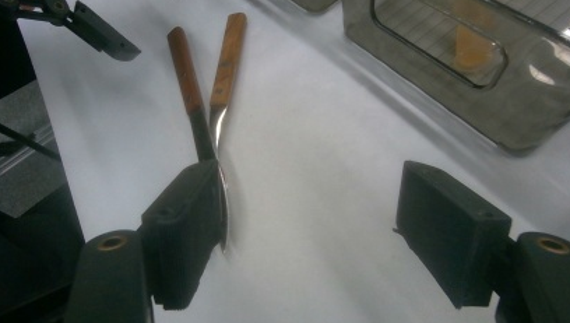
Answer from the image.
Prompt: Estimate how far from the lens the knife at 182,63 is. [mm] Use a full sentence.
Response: The camera is separated from the knife at 182,63 by 245 mm.

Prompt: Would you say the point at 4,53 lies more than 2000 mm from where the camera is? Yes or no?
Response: no

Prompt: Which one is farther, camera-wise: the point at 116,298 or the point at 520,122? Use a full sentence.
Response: In terms of distance to the camera, between the point at 116,298 and the point at 520,122 the larger belongs to the point at 520,122.

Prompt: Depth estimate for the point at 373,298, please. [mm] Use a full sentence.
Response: From the look of it, the point at 373,298 is 156 mm from the camera.

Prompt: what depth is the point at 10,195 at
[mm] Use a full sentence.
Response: From the lens, the point at 10,195 is about 1017 mm away.

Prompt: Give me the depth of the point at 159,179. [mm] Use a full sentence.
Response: The camera is separated from the point at 159,179 by 213 mm.

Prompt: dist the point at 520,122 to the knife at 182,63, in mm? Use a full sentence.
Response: The point at 520,122 and the knife at 182,63 are 229 mm apart.

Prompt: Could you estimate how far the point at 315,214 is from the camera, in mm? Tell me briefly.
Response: The point at 315,214 sits 181 mm from the camera.

